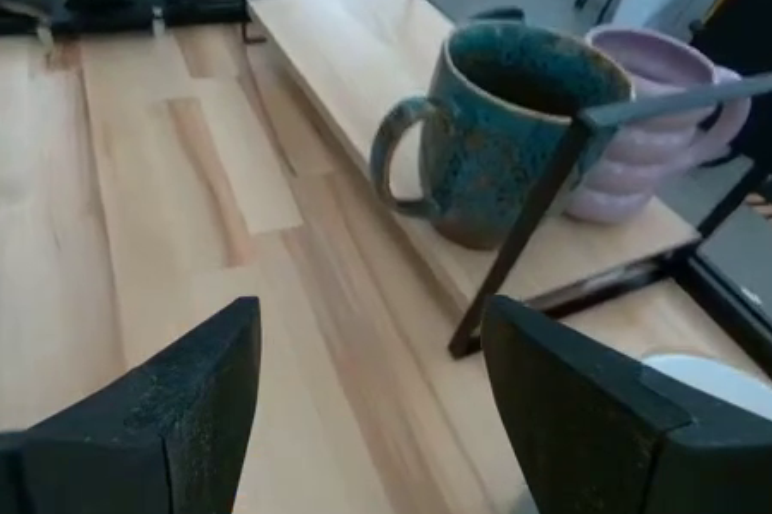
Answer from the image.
Suppose the picture is rotated 360 degrees. Which side of the gripper would the speckled dark mug at x=522, y=74 then be on, right or left?
right
Would pushing the speckled dark mug at x=522, y=74 to the right, as seen from the camera, move it toward the lilac mug at x=663, y=146?
yes
To move the lilac mug at x=663, y=146 toward the middle of the image, do I slide it left or right?
left
